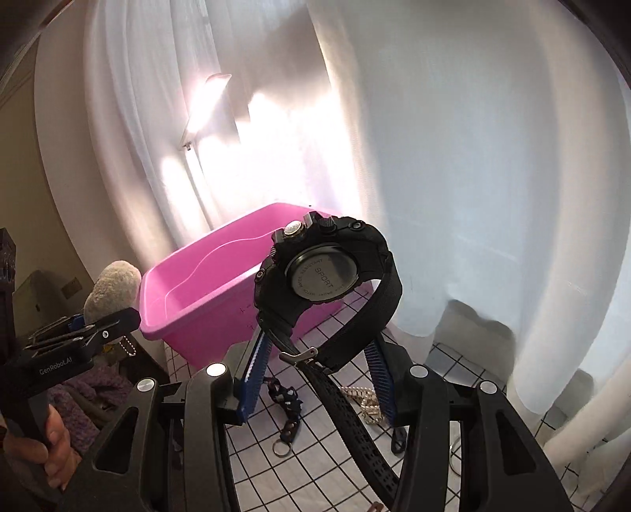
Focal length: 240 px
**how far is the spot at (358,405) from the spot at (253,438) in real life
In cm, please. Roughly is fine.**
roughly 16 centimeters

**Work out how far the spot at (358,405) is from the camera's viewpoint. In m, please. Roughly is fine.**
It's 0.30 meters away.

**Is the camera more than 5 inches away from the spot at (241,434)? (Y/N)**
Y

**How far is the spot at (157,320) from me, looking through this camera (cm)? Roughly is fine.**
Looks like 30 centimeters.

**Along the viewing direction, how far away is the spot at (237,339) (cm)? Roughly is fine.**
36 centimeters.

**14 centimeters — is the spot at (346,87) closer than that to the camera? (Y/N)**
N

